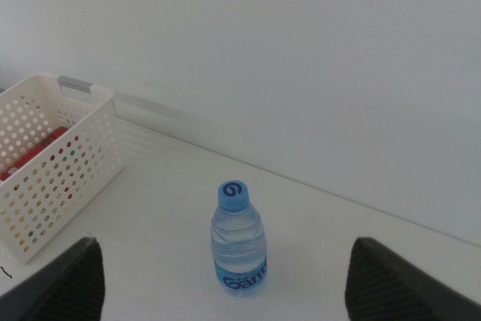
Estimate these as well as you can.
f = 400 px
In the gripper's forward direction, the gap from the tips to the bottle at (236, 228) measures 26.7 cm.
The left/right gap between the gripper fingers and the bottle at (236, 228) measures 2.8 cm right.
